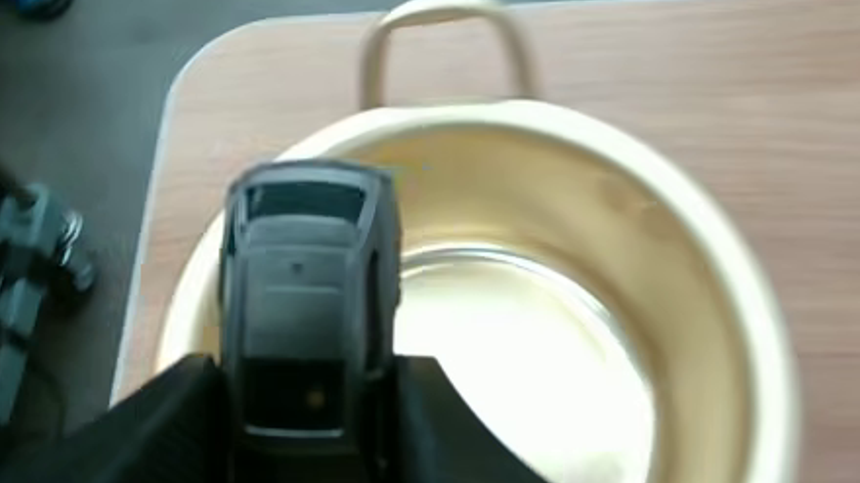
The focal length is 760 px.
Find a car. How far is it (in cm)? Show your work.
Pixel: (305, 288)
Endpoints: (226, 386), (375, 387)
Apparent size = sqrt((375 - 226)^2 + (387 - 386)^2) = 149 px
Physical size ≈ 2.1 cm
Distance = focal length * physical size / apparent size = 760 * 2.1 / 149 = 10.7 cm
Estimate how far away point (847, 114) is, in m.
0.31
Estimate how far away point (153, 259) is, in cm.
30.3
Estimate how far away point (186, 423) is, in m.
0.10
